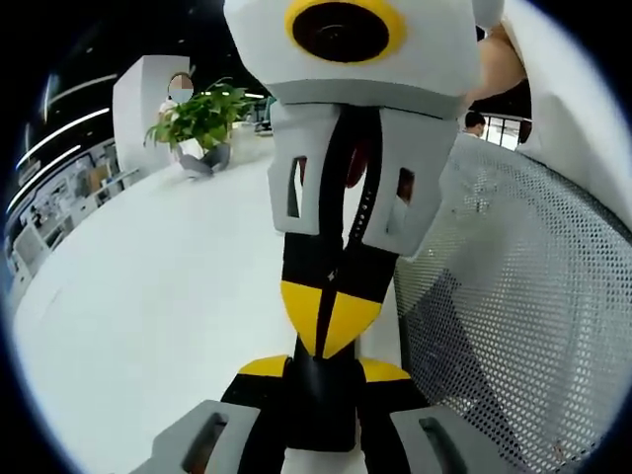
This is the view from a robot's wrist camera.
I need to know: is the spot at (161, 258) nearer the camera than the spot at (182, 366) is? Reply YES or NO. NO
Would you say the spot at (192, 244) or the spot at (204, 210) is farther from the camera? spot at (204, 210)
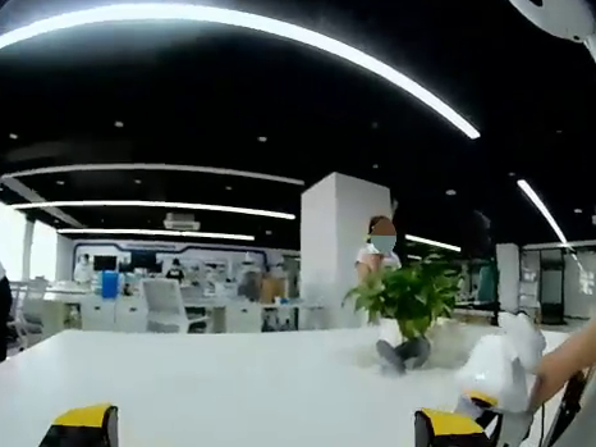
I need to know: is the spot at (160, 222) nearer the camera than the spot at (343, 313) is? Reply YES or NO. NO
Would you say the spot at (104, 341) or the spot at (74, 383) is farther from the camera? spot at (104, 341)
